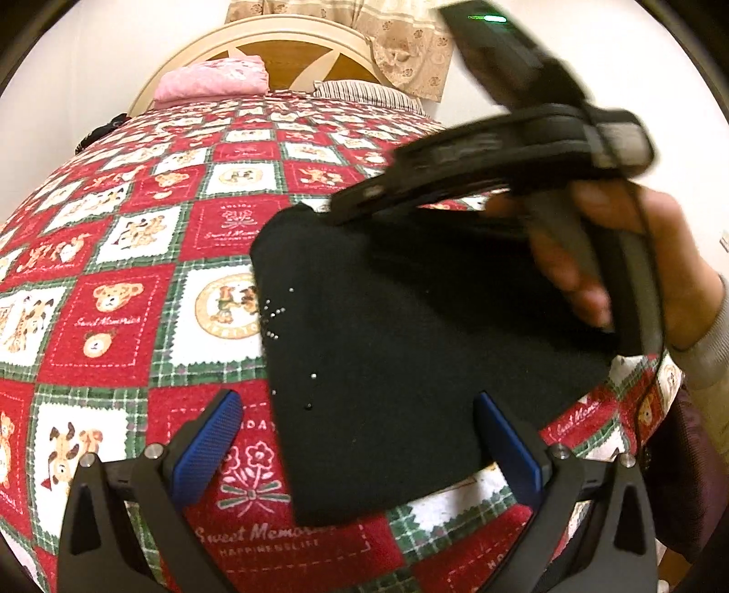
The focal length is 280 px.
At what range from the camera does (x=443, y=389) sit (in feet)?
0.377

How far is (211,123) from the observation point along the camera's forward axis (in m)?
0.507

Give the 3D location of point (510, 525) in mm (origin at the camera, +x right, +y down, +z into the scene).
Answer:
(71, 99, 85)

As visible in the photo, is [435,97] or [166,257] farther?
[435,97]

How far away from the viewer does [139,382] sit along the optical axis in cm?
10.2

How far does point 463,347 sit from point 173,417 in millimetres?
141

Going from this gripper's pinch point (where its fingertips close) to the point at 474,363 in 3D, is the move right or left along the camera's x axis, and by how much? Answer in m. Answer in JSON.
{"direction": "right", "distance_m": 0.059}

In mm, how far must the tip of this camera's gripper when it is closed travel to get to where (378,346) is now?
23

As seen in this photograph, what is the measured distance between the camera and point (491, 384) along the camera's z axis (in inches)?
4.73

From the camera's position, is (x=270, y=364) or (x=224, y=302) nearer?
(x=270, y=364)

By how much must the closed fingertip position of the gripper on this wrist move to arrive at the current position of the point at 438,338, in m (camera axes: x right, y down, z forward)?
(0.041, -0.021, 0.002)

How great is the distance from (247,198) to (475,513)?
287mm

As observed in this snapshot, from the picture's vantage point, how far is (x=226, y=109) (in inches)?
25.60

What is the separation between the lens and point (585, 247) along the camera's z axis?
0.098 m

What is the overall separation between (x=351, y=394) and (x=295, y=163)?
305 mm

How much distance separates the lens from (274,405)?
106 millimetres

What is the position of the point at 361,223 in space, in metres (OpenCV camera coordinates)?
(0.003, -0.053, 0.165)

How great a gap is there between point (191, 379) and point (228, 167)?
0.275 meters

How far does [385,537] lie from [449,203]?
1.005 ft

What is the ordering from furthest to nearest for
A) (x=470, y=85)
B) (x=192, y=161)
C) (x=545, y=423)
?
(x=470, y=85), (x=192, y=161), (x=545, y=423)

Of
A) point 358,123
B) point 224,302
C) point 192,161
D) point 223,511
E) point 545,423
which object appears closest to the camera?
point 223,511

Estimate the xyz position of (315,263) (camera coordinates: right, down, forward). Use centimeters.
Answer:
(-2.2, -2.5, 14.6)

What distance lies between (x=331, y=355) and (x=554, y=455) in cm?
9.4

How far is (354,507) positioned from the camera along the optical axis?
8.3 cm

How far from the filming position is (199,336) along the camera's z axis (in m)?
0.128

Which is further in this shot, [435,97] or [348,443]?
[435,97]

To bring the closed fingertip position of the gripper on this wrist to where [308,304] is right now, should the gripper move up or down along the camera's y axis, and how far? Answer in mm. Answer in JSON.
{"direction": "up", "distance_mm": 38}
